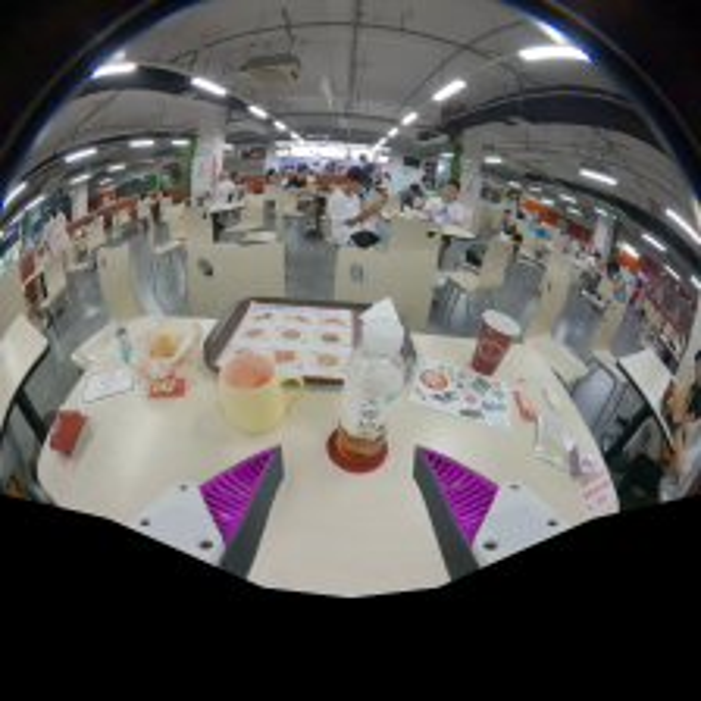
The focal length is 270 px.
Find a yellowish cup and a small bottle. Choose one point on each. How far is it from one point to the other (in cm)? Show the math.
Yellowish cup: pixel (255, 399), depth ≈ 34.7 cm
Small bottle: pixel (377, 367), depth ≈ 27.9 cm
Gap across the image ≈ 16.2 cm
Depth gap = 34.7 - 27.9 = 6.8 cm
Distance = √(gap across the image² + depth gap²) = √(16.2² + 6.8²) = 17.6 cm
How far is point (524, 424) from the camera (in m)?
0.446
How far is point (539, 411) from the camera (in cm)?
47.7
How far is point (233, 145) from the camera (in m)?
5.484
